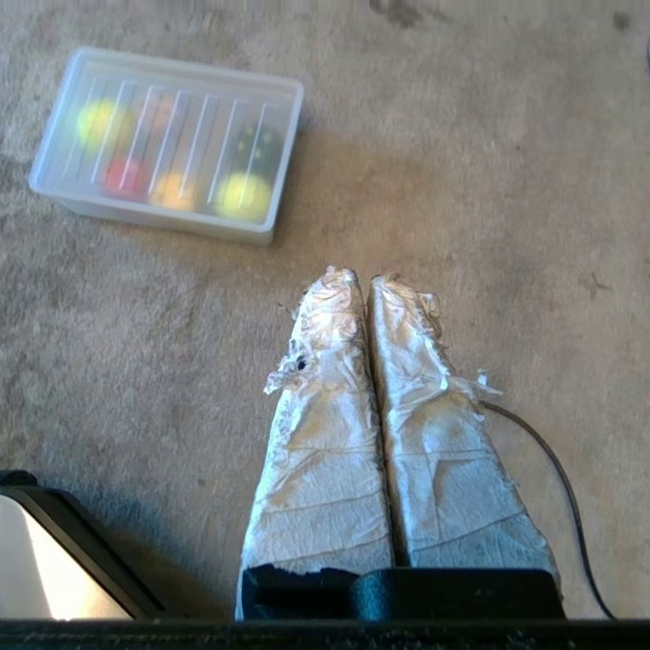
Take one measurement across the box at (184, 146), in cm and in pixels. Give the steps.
Physical size: about 27.9 cm
Endpoints: (46, 124), (289, 164)
Size in pixels = sqrt((289 - 46)^2 + (164 - 124)^2) = 246 px
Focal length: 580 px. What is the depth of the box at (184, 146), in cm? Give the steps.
Depth = focal length * physical size / size in pixels = 580 * 27.9 / 246 = 65.8 cm
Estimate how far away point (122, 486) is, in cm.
63.5
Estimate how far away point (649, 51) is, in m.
0.73
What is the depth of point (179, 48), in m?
0.75
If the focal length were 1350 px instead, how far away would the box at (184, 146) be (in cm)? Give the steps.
Depth = focal length * physical size / size in pixels = 1350 * 27.9 / 246 = 153.1 cm
